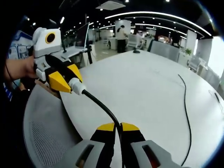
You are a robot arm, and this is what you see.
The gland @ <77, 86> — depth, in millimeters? 110 millimeters
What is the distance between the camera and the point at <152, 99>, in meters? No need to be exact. 0.30 meters
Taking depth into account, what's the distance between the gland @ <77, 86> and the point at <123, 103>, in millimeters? 221 millimeters
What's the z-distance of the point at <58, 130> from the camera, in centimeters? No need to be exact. 17 centimeters
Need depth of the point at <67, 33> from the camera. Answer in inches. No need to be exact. 124 inches
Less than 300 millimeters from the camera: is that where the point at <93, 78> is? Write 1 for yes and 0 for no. 0
